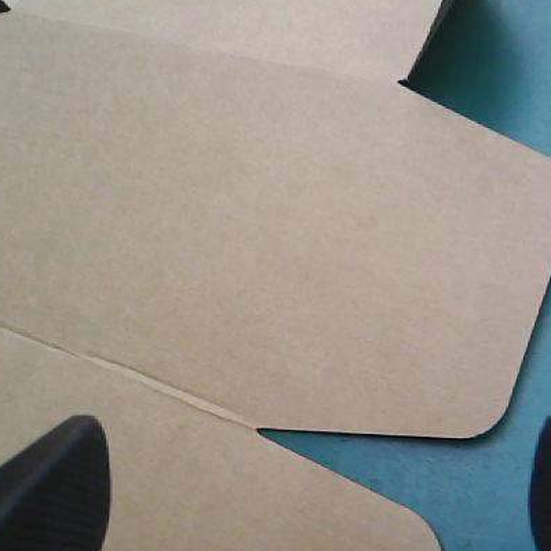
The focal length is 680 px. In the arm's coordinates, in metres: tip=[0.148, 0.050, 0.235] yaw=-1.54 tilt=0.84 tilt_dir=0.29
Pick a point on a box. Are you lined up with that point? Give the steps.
Box: at (216, 221)
Going straight down, the gripper lands at: (424, 541)
Gap right in the image ≈ -0.094 m
Gap up in the image ≈ 0.152 m
Image right, in the arm's axes = (cos(yaw), sin(yaw)) = (cos(-1.54), sin(-1.54)) = (0.031, -1.000)
Image up, in the arm's axes = (-sin(yaw), cos(yaw)) = (1.000, 0.031)
Move = gap right · image right + gap up · image up = -0.094 · (0.031, -1.000) + 0.152 · (1.000, 0.031) = (0.149, 0.099) m
New position = tip + move = (0.148, 0.050) + (0.149, 0.099) = (0.297, 0.149) m
Length of the move = √(0.149² + 0.099²) = 0.179 m
Lined up (within 0.02 m)? 0.179 ≥ 0.02, so no
